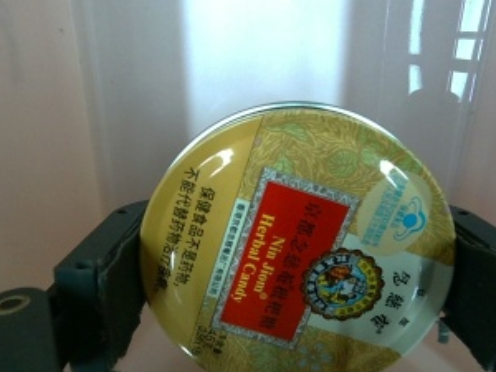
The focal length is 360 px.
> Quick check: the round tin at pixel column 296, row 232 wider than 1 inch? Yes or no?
yes
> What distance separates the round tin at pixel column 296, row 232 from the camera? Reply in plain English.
Measured from the camera, the round tin at pixel column 296, row 232 is 6.8 centimetres away.
